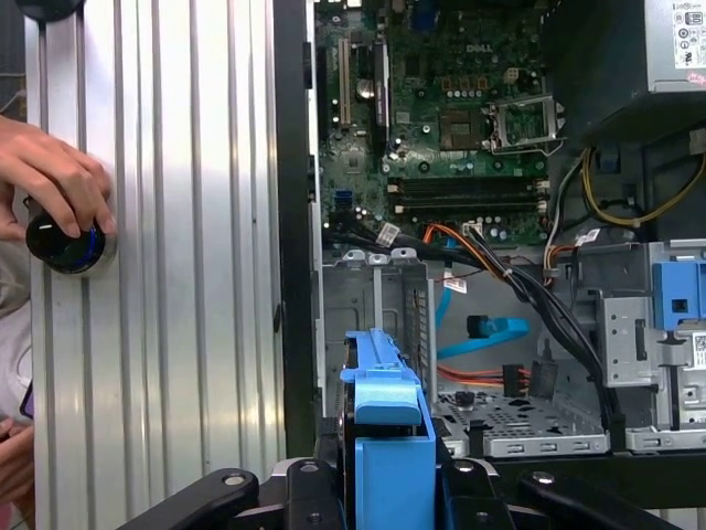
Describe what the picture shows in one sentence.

A gripper holds a blue plastic piece over an open desktop computer case with a green Dell motherboard, while a person's hand rests on a round black knob on a ridged metal surface at the left.

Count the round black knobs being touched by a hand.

One

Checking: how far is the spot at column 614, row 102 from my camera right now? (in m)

I'd say 0.340 m.

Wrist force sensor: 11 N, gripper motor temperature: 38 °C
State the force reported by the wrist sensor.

11 N

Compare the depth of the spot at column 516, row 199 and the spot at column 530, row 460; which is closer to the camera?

The spot at column 530, row 460 is the nearer one.

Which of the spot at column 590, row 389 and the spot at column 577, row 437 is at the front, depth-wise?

The spot at column 577, row 437 is closer to the camera.

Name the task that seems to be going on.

Assembling or disassembling a desktop computer

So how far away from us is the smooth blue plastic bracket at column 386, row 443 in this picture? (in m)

I'd say 0.116 m.

